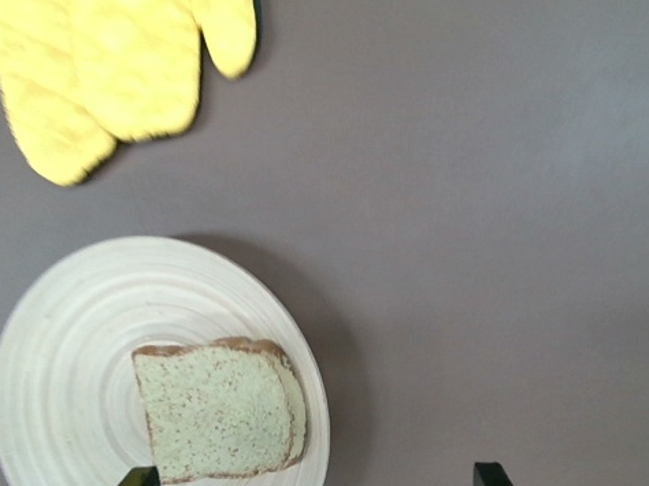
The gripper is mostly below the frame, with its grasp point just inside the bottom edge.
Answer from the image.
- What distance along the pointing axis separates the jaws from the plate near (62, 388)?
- Roughly 11.6 inches.
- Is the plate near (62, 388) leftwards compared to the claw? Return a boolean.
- True
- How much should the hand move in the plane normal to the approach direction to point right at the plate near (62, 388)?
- Left by 9.5 inches / down by 2.7 inches.
